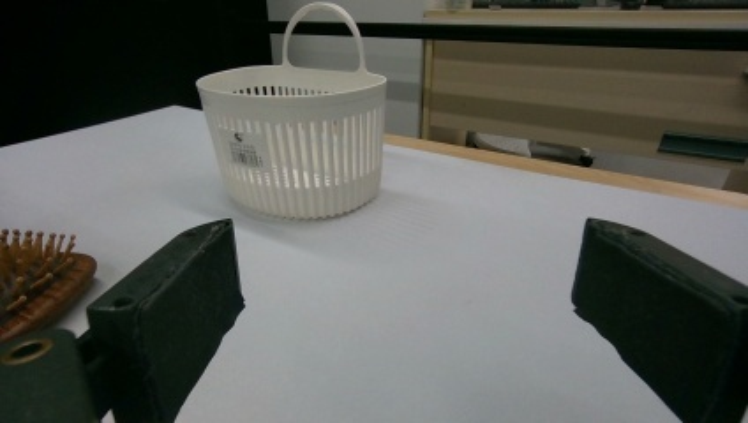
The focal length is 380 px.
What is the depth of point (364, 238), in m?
0.286
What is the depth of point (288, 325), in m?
0.210
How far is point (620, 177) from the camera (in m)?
0.430
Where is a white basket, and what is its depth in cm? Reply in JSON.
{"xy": [295, 117], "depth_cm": 26.2}
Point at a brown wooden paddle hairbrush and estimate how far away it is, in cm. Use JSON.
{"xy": [44, 272], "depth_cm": 21.9}
